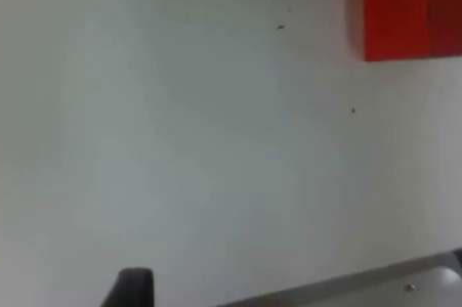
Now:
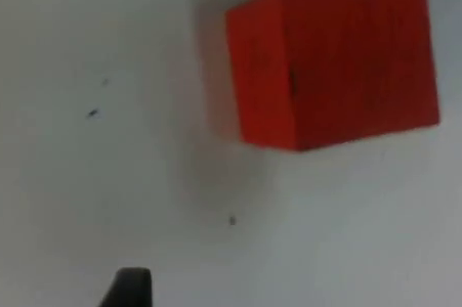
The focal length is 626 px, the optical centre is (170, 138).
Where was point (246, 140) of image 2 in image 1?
[367, 60]
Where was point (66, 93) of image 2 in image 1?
[266, 12]
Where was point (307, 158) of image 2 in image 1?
[399, 79]
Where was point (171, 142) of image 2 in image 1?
[323, 55]
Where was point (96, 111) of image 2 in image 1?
[282, 26]
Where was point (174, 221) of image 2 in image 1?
[319, 106]
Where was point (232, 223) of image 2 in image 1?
[353, 112]
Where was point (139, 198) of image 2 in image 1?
[300, 87]
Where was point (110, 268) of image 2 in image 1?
[279, 130]
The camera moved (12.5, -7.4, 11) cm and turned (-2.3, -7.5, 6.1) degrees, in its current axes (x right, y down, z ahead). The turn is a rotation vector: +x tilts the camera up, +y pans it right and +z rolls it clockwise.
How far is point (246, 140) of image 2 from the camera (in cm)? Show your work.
Same point in image 1: (367, 60)
Lens distortion: small
Corrected for the turn = (367, 60) rotated by (2.3, 7.5, -6.1) degrees = (451, 3)
Parallax in x = 451 - 246 = 205 px
Pixels from centre = 451 - 170 = 281 px
Depth = (focal length * move right - pixels from centre * move ahead) / parallax = (626 * 12.5 - 281 * 11) / 205 = (7825 - 3091) / 205 = 4734 / 205 = 23.1 cm
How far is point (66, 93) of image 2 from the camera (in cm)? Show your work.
Same point in image 1: (266, 12)
Lens distortion: small
Corrected for the turn = (266, 12) rotated by (2.3, 7.5, -6.1) degrees = (337, -33)
Parallax in x = 337 - 66 = 271 px
Pixels from centre = 337 - 170 = 167 px
Depth = (focal length * move right - pixels from centre * move ahead) / parallax = (626 * 12.5 - 167 * 11) / 271 = (7825 - 1837) / 271 = 5988 / 271 = 22.1 cm
